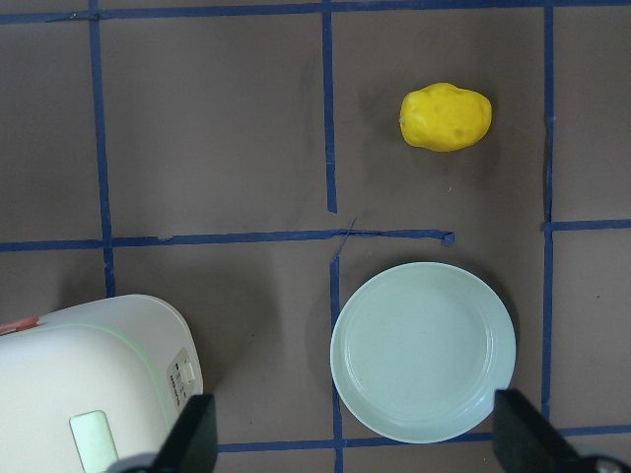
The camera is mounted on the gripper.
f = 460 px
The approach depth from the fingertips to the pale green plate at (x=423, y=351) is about 33.2 centimetres.
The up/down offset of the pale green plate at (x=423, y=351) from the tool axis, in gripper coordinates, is 9.9 centimetres down.
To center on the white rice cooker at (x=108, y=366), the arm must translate left.
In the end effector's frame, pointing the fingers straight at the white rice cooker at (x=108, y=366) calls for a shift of 16.1 centimetres to the left and 4.9 centimetres down.
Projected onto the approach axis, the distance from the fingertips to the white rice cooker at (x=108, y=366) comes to 16.1 centimetres.
